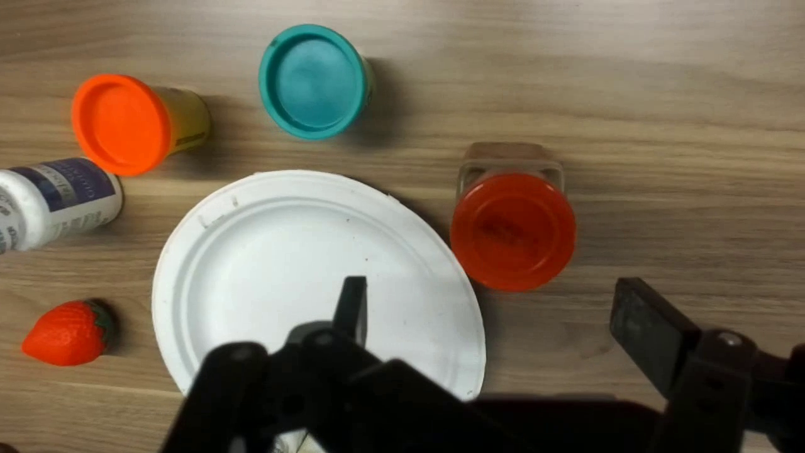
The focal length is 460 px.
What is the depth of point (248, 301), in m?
0.31
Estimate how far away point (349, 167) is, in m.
0.28
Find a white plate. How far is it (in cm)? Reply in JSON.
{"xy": [297, 228], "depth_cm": 28.9}
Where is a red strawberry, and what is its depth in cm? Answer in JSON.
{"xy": [65, 341], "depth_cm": 30.2}
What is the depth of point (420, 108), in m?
0.26
